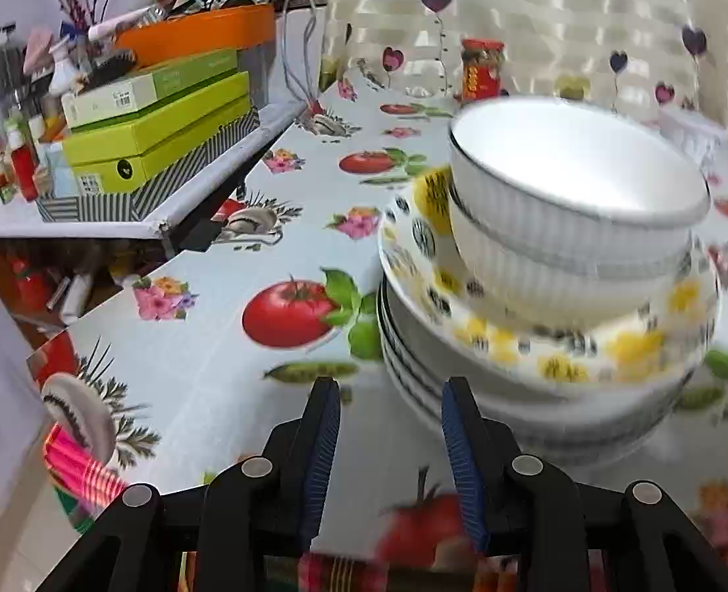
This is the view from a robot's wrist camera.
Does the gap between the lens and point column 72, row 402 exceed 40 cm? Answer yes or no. No
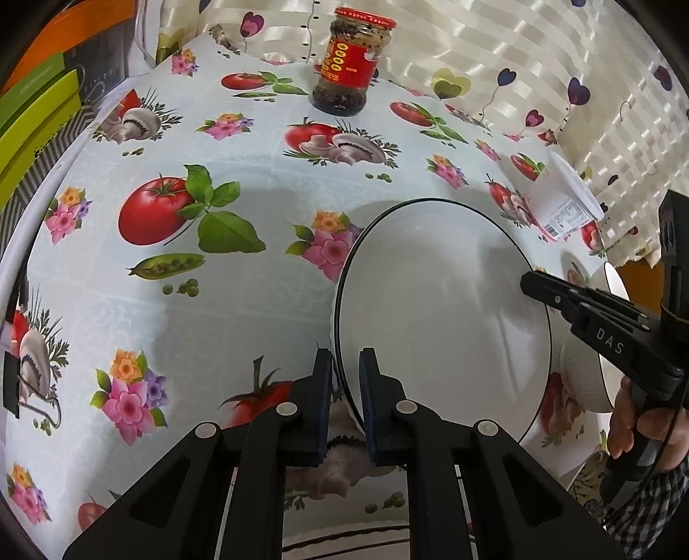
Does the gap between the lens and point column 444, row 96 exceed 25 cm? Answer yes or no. Yes
